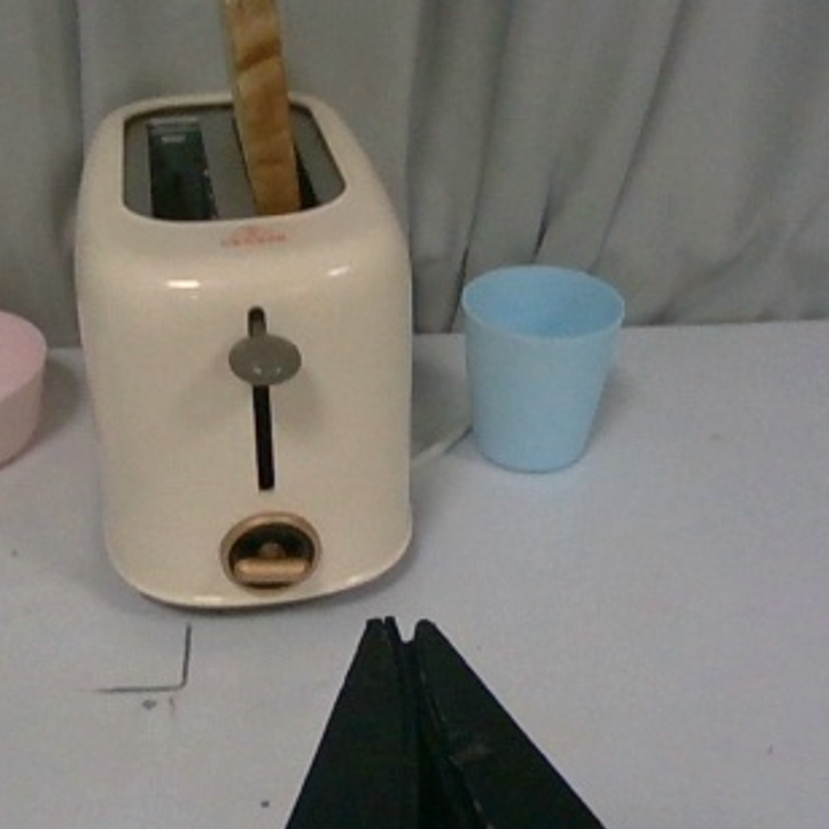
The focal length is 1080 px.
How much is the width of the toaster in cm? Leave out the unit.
12.5
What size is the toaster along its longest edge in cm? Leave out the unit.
19.2
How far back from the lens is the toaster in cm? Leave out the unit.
37.1
